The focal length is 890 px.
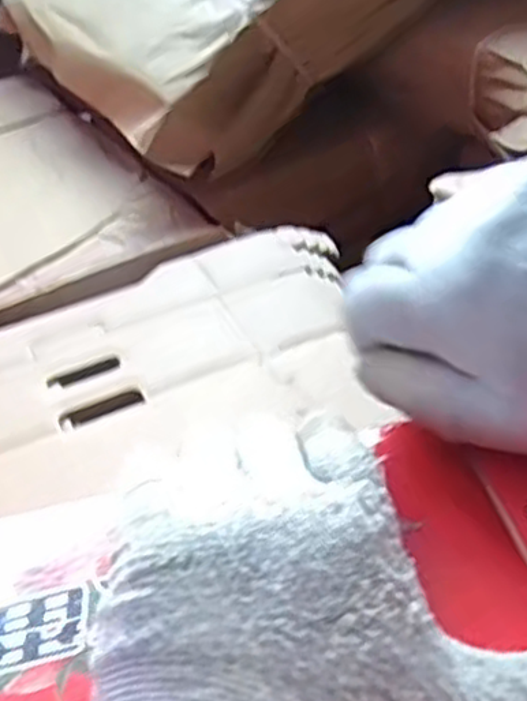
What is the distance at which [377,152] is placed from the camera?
1.248m

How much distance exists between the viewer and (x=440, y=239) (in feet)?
0.911

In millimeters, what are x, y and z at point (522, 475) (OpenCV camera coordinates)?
(75, 36, 260)

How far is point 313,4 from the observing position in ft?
3.510

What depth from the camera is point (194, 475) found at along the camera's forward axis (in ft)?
0.845

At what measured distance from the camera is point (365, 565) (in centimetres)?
22.3

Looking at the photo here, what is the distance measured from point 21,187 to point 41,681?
0.957 metres

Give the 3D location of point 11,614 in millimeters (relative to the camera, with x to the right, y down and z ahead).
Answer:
(-70, 73, 260)

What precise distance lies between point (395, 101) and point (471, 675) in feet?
3.607

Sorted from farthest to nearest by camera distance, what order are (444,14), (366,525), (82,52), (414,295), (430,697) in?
(444,14) > (82,52) > (414,295) > (366,525) > (430,697)

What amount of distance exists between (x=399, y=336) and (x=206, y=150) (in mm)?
815

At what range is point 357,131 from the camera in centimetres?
124.1

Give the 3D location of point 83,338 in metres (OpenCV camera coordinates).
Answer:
(-0.162, -0.012, 0.811)

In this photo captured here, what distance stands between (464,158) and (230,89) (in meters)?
0.376

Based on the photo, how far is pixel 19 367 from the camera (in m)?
0.793

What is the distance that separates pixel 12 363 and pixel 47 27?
61.6cm

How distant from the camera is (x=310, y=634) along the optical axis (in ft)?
0.692

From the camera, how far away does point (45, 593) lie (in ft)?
0.866

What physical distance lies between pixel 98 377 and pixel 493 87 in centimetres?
64.6

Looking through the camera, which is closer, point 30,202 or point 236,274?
point 236,274

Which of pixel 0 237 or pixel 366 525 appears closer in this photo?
pixel 366 525

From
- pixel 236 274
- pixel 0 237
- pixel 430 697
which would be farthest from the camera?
pixel 0 237

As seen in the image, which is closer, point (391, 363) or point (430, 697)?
point (430, 697)
